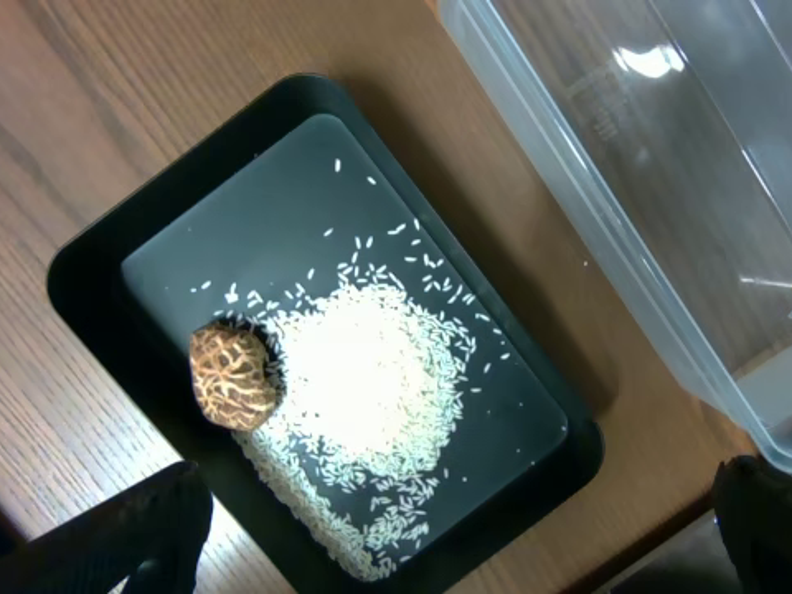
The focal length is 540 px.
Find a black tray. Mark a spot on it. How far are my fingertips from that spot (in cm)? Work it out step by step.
Where the fingertips would meet: pixel (459, 487), depth ≈ 9.5 cm
Black tray: pixel (132, 269), depth ≈ 31.2 cm
Forward = object depth - fingertip depth = 31.2 - 9.5 = 21.7 cm
Right of the fingertips ≈ -19.4 cm
Down from the fingertips ≈ -5.0 cm
Total distance = sqrt(forward^2 + right^2 + down^2) = sqrt(21.7^2 + (-19.4)^2 + (-5.0)^2) = 29.5 cm
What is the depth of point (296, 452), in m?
0.325
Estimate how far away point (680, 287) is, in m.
0.336
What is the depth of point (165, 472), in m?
0.085
